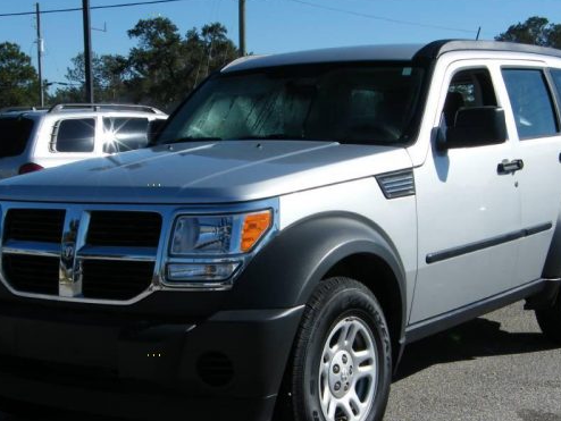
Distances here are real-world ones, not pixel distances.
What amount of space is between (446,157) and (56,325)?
2.21m

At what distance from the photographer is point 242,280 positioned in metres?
3.48

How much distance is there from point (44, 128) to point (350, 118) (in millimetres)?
5835

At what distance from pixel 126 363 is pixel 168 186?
29.6 inches

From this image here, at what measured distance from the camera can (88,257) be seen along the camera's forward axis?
367 centimetres

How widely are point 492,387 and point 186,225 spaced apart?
7.95 ft

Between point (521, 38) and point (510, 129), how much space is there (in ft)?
203

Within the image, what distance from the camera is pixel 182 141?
17.1 feet

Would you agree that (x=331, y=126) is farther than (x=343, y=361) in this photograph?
Yes

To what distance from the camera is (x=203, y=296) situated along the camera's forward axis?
11.5 feet

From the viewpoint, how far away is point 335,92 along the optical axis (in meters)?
4.93

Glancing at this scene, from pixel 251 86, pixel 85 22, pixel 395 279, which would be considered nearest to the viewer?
pixel 395 279

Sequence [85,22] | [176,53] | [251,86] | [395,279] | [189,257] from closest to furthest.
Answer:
[189,257] < [395,279] < [251,86] < [85,22] < [176,53]

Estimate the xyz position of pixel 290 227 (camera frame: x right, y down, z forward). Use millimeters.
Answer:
(40, 71, 3652)

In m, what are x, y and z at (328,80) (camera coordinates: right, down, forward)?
(0.27, -0.74, 4.99)

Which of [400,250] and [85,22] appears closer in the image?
[400,250]

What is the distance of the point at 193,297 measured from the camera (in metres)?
3.50

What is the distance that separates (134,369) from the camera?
11.3 ft

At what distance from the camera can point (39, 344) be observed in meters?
3.70

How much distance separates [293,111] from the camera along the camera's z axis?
4.95 metres

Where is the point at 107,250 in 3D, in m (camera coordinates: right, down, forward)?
(-0.72, 0.17, 3.64)

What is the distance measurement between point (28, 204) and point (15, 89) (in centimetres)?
7927
